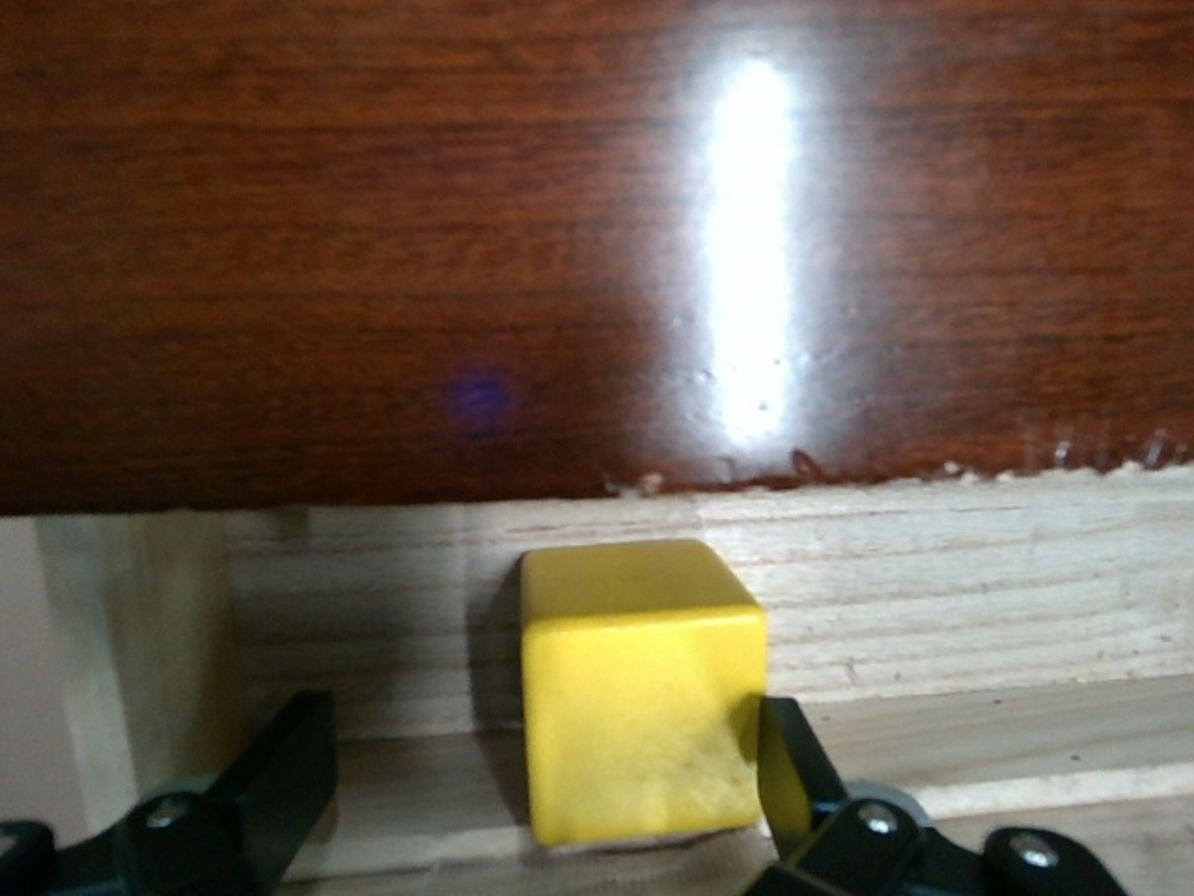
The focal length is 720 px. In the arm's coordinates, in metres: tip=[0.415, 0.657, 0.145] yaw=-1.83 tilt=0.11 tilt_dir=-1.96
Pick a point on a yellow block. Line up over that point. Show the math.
Yellow block: pixel (644, 714)
Going straight down, the gripper lands at: (554, 713)
Error right in the picture ≈ 0.017 m
Error up in the picture ≈ 0.009 m
Picture right, in the arm's axes = (cos(yaw), sin(yaw)) = (cos(-1.83), sin(-1.83)) = (-0.256, -0.967)
Picture up, in the arm's axes = (-sin(yaw), cos(yaw)) = (0.967, -0.256)
Move = error right × picture right + error up × picture up = 0.017 × (-0.256, -0.967) + 0.009 × (0.967, -0.256) = (0.004, -0.019) m
Target = tip + move = (0.415, 0.657) + (0.004, -0.019) = (0.419, 0.638) m
Length of the move = √(0.004² + (-0.019)²) = 0.019 m
Lined up to begin with (within 0.02 m)? 0.019 < 0.02, so yes
